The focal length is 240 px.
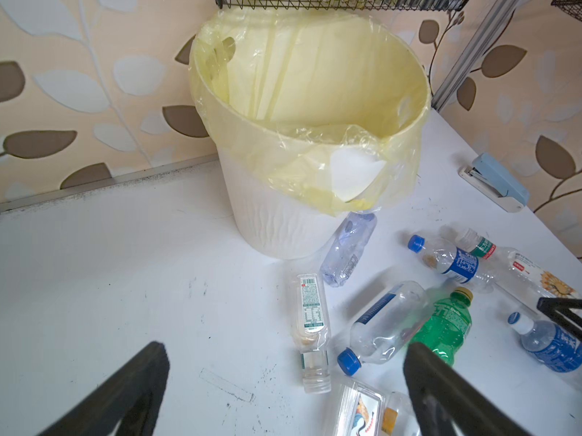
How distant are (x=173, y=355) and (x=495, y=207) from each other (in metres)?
0.74

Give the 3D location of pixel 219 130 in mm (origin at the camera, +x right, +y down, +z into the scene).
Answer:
(-69, -79, 235)

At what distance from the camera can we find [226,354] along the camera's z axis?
1.250 feet

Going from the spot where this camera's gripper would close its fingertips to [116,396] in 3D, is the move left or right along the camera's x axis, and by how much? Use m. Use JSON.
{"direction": "left", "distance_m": 0.047}

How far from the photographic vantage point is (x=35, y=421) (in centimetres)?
31.6

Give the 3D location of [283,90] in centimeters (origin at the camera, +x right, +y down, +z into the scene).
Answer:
(-1.3, -20.3, 41.3)

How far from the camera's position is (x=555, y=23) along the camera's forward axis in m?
0.53

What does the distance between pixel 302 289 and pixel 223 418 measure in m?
0.20

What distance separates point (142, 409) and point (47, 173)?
0.58 meters

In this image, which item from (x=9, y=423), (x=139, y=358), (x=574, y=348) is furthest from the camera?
(x=574, y=348)

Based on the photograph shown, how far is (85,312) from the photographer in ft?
1.25

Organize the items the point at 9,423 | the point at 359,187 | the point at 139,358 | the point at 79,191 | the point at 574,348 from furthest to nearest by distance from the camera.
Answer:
the point at 79,191 > the point at 574,348 > the point at 9,423 > the point at 359,187 > the point at 139,358

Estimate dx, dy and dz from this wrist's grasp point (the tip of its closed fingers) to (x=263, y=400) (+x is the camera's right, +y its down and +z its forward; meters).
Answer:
(-0.039, 0.202, 0.264)

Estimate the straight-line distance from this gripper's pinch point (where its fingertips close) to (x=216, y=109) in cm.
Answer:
20.2

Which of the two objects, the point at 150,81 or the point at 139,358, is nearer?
the point at 139,358

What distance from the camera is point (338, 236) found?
0.48m

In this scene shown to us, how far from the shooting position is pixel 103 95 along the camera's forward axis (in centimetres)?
39.7

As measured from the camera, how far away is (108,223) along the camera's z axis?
456mm

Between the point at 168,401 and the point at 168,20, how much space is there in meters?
0.52

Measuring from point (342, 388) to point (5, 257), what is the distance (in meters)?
0.59

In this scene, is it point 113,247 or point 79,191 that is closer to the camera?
point 113,247

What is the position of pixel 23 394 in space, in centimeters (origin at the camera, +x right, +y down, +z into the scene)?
(-36.6, 22.6, 32.8)

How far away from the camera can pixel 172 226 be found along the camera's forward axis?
0.47m

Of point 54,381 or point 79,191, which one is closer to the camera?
point 54,381

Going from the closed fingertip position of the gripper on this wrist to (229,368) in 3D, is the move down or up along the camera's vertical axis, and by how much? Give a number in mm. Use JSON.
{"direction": "down", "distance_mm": 166}

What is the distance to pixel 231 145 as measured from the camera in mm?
235

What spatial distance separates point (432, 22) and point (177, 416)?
2.832ft
